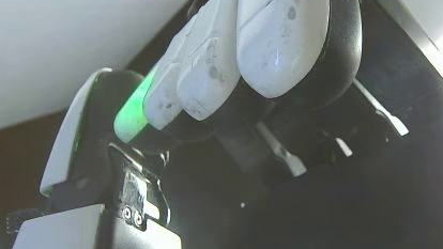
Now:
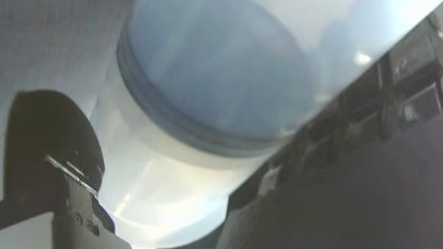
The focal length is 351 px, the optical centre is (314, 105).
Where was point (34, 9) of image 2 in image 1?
out of view
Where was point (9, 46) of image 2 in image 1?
out of view
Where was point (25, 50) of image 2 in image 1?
out of view
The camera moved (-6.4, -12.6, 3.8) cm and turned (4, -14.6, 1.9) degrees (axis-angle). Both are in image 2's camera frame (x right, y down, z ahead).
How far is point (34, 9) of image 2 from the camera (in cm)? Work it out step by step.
In image 1: out of view, so can't triangulate
Estimated depth ≈ 11.6 cm
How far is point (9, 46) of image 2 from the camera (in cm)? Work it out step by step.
In image 1: out of view, so can't triangulate
Estimated depth ≈ 12.2 cm
